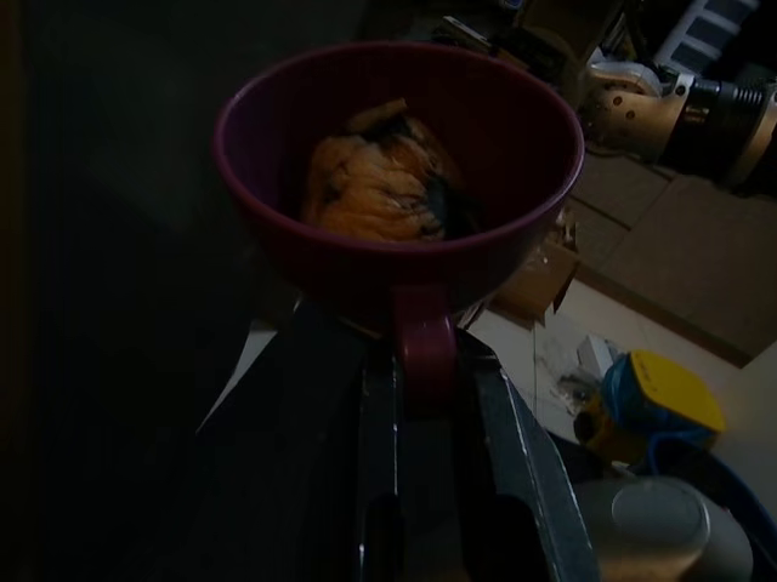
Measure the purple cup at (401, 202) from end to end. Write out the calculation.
Physical size: about 8.1 cm
Edge pixels: (227, 103), (515, 268)
Size in the image = sqrt((515 - 227)^2 + (268 - 103)^2) = 332 px
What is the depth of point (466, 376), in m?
0.085
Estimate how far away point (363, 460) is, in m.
0.072
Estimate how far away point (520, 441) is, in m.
0.073
